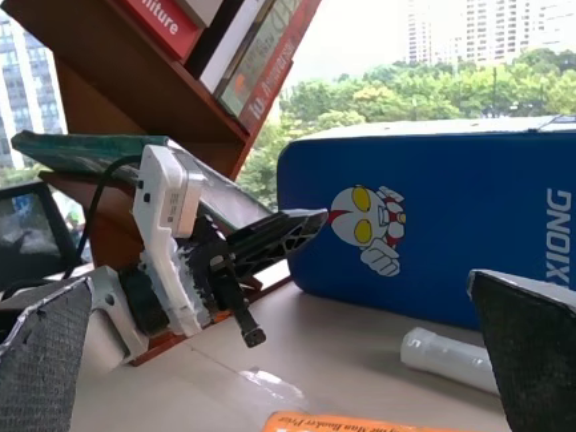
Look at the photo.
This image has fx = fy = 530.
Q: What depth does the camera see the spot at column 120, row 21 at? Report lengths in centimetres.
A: 40.2 cm.
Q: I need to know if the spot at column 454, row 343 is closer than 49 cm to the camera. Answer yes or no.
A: Yes.
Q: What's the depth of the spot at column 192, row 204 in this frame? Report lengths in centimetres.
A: 30.4 cm.
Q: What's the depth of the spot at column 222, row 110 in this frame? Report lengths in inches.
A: 19.3 in.
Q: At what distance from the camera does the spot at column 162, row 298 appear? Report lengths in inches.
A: 11.5 in.
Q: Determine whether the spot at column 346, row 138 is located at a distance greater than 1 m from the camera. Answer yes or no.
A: No.
